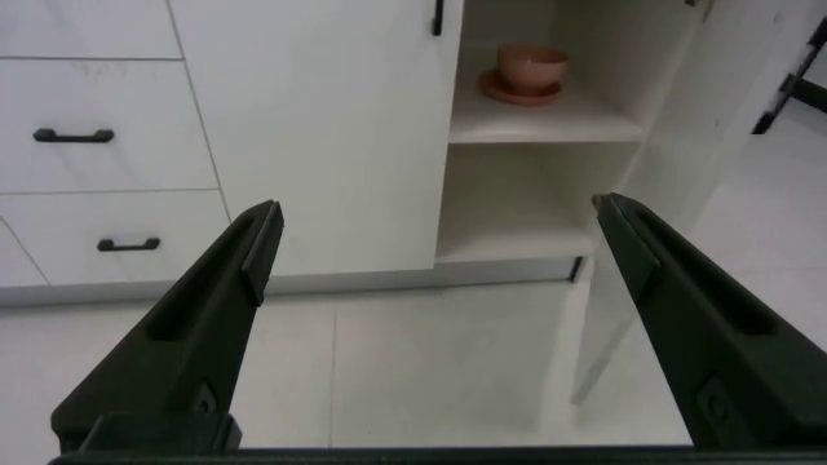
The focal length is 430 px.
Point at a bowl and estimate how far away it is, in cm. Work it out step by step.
Pixel: (533, 65)
Endpoints: (500, 69), (565, 69)
Apparent size = 565 - 500 = 65 px
Actual size ≈ 12.7 cm
Distance = focal length × actual size / apparent size = 430 × 12.7 / 65 = 84.0 cm
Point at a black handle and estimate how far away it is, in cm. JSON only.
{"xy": [44, 134], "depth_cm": 64.5}
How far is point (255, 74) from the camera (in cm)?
62.9
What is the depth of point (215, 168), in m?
0.717
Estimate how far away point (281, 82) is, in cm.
63.9
